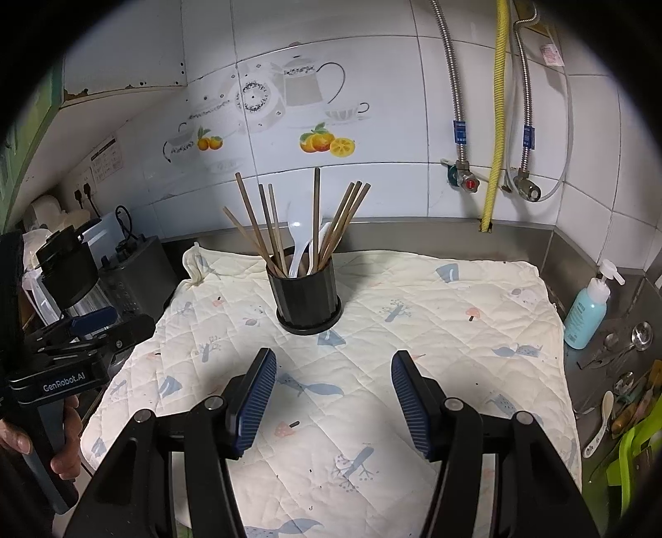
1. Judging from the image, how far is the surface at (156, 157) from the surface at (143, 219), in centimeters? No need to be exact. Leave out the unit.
20
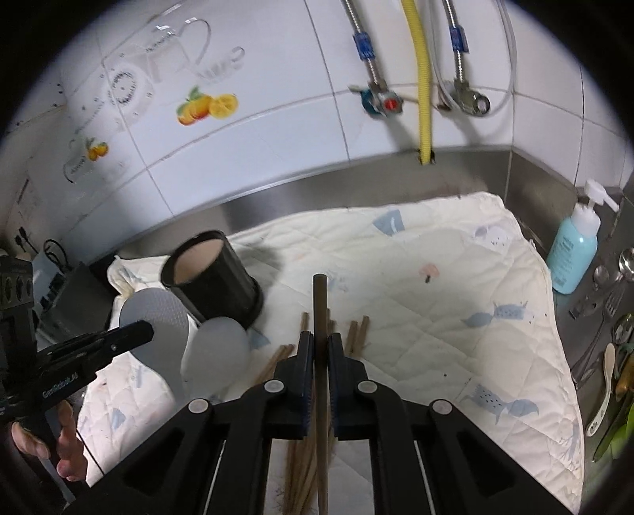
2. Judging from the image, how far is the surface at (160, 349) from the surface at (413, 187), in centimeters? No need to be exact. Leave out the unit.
40
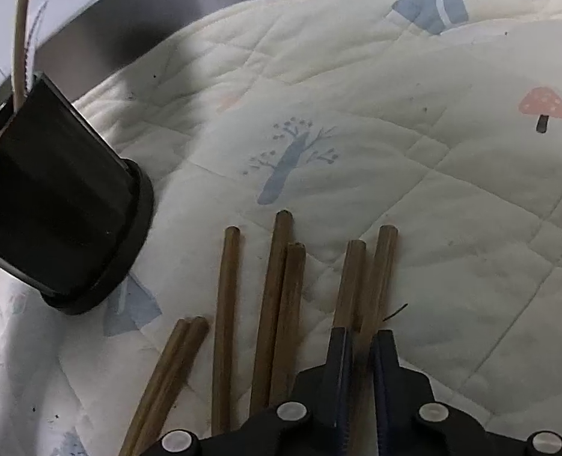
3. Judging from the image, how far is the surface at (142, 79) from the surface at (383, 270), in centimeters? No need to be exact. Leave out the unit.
24
